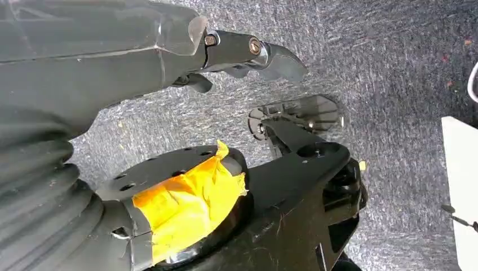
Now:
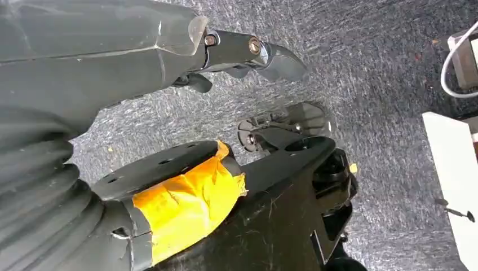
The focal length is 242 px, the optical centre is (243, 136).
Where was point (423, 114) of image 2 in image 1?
[442, 119]
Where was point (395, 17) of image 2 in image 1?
[428, 11]
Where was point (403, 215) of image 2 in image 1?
[406, 217]
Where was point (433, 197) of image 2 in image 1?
[439, 203]
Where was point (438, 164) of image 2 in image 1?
[450, 171]
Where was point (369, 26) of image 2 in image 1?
[398, 19]
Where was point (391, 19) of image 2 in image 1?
[423, 14]
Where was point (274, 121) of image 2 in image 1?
[285, 112]
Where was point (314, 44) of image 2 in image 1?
[335, 35]
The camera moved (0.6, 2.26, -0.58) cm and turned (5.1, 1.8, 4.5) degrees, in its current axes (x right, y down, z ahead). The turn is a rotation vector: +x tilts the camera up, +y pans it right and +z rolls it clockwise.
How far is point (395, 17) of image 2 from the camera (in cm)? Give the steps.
Match in image 1: (428, 11)
Lens distortion: small
Corrected for the turn = (428, 11) rotated by (-5.1, -1.8, -4.5) degrees = (400, 27)
Parallax in y = 27 - 17 = 10 px
Pixels from centre = 27 - 136 = -109 px
Depth = (focal length × move down - pixels from centre × move ahead) / parallax = (242 × 2.26 - (-109) × (-0.58)) / 10 = (546.92 - 63.22) / 10 = 483.7 / 10 = 48.4 cm
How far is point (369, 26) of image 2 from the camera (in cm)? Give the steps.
Match in image 1: (398, 19)
Lens distortion: small
Corrected for the turn = (398, 19) rotated by (-5.1, -1.8, -4.5) degrees = (374, 36)
Parallax in y = 36 - 26 = 10 px
Pixels from centre = 36 - 136 = -100 px
Depth = (focal length × move down - pixels from centre × move ahead) / parallax = (242 × 2.26 - (-100) × (-0.58)) / 10 = (546.92 - 58) / 10 = 488.92 / 10 = 48.9 cm
